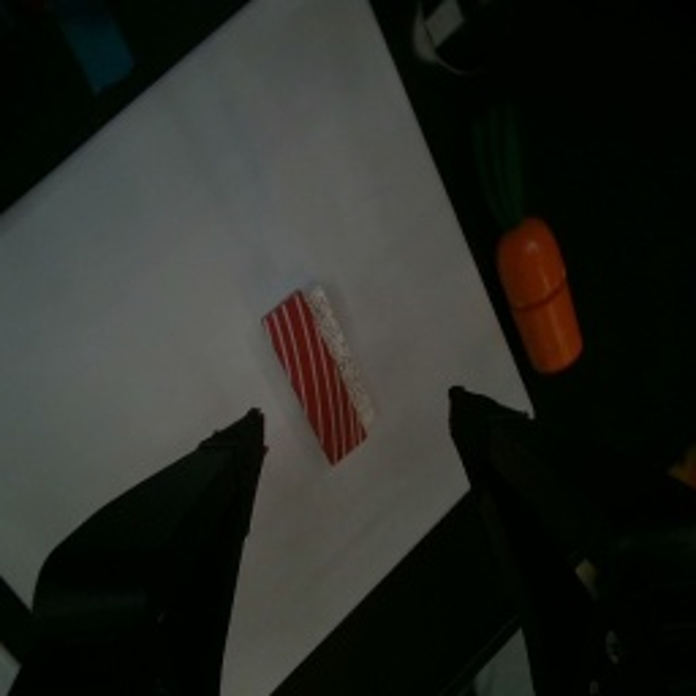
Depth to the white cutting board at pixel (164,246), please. 24.6 cm
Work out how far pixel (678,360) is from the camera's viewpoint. 32.2 cm
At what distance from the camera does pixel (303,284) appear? 26.3 cm
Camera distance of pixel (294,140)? 24.9 cm
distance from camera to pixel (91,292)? 24.3 cm
